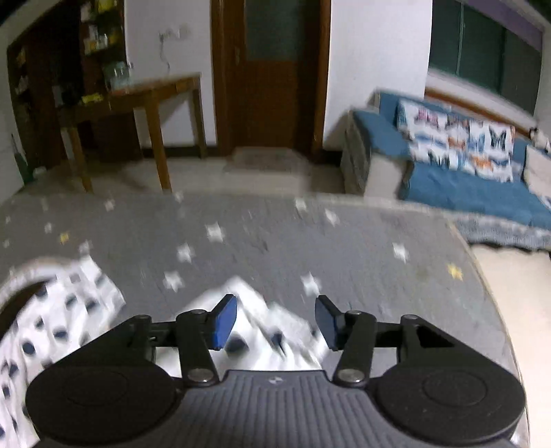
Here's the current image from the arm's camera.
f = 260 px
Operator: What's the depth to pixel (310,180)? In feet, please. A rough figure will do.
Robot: Roughly 6ft
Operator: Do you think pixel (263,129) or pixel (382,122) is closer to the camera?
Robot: Pixel (382,122)
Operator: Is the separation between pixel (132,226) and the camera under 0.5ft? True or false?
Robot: False
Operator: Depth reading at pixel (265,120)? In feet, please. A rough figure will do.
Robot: Roughly 7ft
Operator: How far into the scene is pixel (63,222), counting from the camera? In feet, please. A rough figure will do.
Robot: Roughly 1ft
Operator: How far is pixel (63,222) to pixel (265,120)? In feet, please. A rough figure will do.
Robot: Roughly 6ft
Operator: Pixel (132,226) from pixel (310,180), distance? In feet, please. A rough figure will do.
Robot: Roughly 5ft
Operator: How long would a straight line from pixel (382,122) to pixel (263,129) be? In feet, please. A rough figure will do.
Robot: Roughly 4ft
